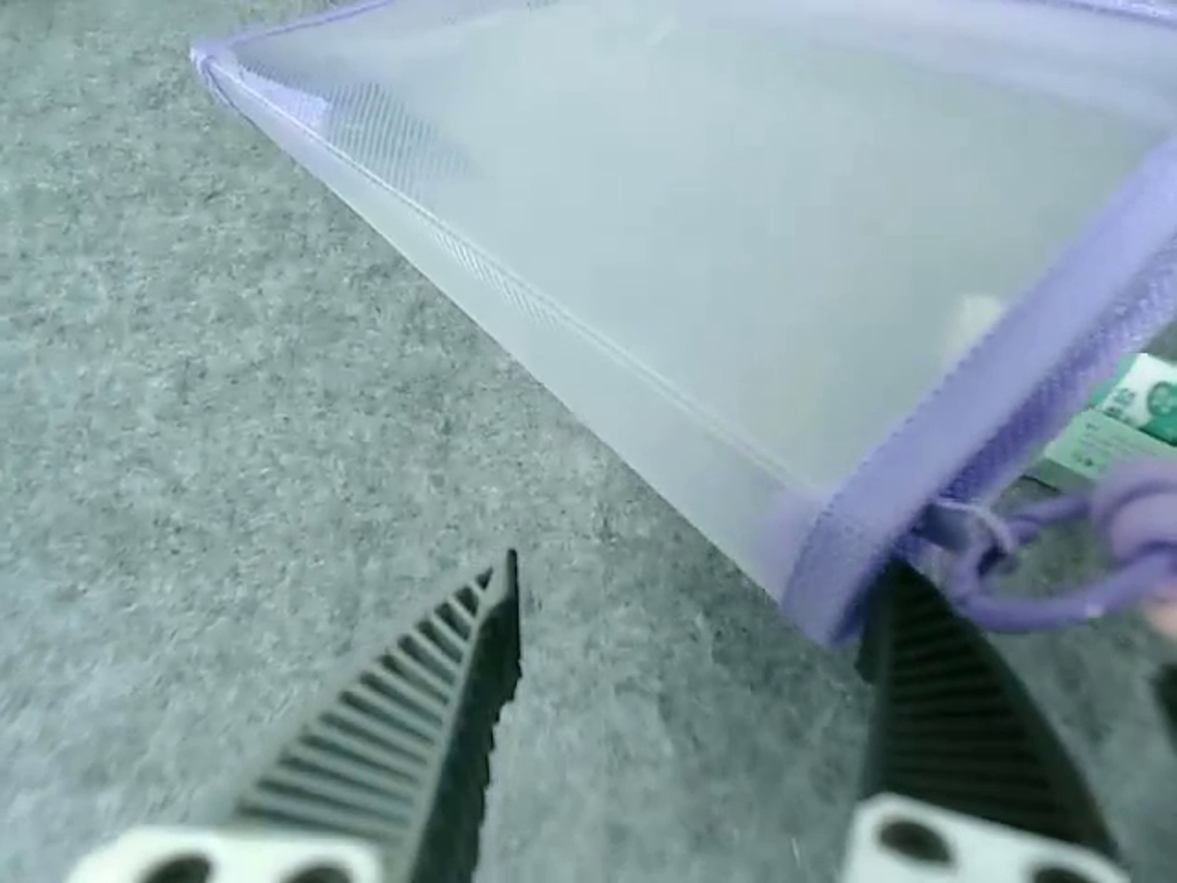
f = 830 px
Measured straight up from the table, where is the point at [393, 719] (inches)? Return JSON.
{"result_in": 4.6}

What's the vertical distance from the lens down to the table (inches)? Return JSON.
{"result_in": 8.2}

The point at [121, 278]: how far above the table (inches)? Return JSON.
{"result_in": 0.0}

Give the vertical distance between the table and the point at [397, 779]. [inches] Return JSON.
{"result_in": 4.9}

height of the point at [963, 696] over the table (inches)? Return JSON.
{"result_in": 4.3}

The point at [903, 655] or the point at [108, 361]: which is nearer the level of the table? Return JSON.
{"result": "point at [108, 361]"}

